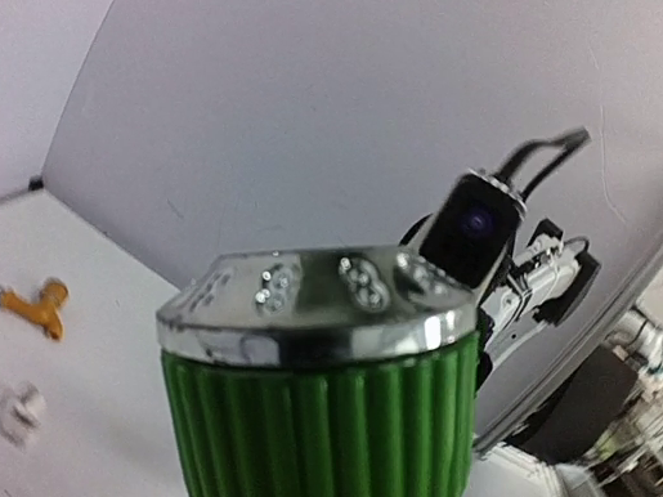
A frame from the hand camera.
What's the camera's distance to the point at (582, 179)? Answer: 24.6 inches
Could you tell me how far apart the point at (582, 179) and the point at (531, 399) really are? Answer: 16.7 inches
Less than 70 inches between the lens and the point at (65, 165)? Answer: yes
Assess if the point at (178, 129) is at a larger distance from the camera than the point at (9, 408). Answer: yes
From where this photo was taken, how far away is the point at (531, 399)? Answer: 29.5 inches
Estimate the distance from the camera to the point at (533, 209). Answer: 25.7 inches
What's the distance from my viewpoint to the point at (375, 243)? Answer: 27.8 inches
